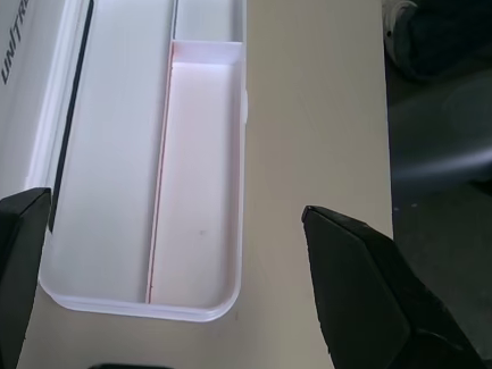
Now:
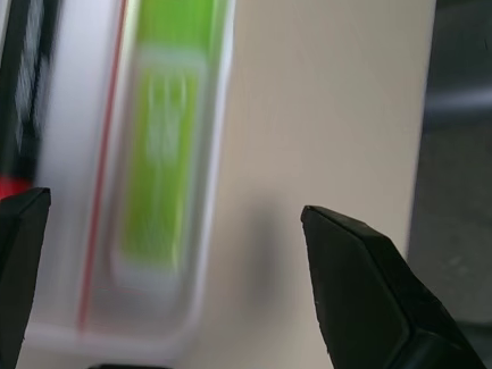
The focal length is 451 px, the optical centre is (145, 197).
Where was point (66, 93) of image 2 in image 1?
[129, 142]
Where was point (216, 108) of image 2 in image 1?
[237, 150]
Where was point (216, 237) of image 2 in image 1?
[244, 240]
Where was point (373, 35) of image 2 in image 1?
[343, 100]
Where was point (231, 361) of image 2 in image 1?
[264, 333]
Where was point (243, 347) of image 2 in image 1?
[273, 322]
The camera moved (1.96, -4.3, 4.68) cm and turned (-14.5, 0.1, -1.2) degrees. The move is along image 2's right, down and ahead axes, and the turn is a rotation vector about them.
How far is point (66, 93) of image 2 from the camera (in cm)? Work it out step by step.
Match in image 1: (129, 142)
Lens distortion: small
Corrected for the turn = (129, 142) rotated by (14.5, -0.1, 1.2) degrees = (130, 19)
Disparity in y = 19 - 93 = -74 px
Pixels from centre = 19 - 197 = -178 px
Depth = (focal length · move down - pixels from centre · move ahead) / disparity = (451 · (-4.3) - (-178) · 4.68) / (-74) = (-1939.3 - (-833.04)) / (-74) = -1106.26 / (-74) = 14.9 cm
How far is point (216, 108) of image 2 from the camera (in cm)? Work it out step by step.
Match in image 1: (237, 150)
Lens distortion: small
Corrected for the turn = (237, 150) rotated by (14.5, -0.1, 1.2) degrees = (244, 31)
Disparity in y = 31 - 108 = -77 px
Pixels from centre = 31 - 197 = -166 px
Depth = (focal length · move down - pixels from centre · move ahead) / disparity = (451 · (-4.3) - (-166) · 4.68) / (-77) = (-1939.3 - (-776.88)) / (-77) = -1162.42 / (-77) = 15.1 cm
